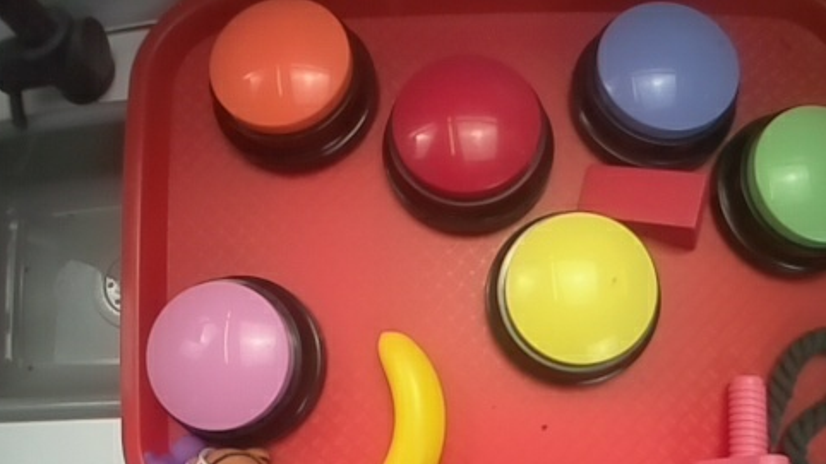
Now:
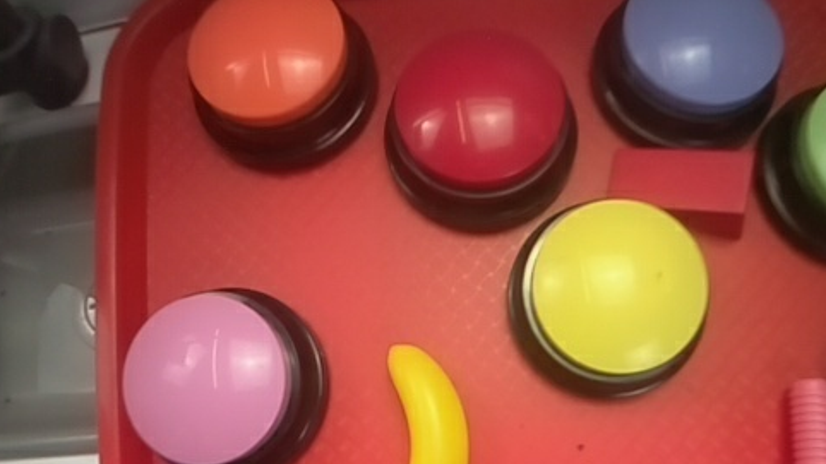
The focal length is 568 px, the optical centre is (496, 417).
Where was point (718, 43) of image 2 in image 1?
[682, 74]
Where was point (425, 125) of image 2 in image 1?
[419, 138]
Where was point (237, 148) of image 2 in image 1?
[250, 149]
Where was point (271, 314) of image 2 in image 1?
[278, 300]
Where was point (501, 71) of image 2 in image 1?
[486, 94]
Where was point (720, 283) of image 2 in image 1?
[674, 288]
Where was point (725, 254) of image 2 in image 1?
[680, 262]
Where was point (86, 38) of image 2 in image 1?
[112, 38]
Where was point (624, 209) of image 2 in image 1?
[588, 222]
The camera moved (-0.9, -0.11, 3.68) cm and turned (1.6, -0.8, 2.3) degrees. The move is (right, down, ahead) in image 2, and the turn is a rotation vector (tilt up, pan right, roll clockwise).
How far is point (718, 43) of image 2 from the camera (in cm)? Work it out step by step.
In image 1: (682, 74)
Lens distortion: too large to triangulate
Depth ≈ 23.1 cm
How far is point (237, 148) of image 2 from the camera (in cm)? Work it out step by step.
In image 1: (250, 149)
Lens distortion: too large to triangulate
Depth ≈ 25.2 cm
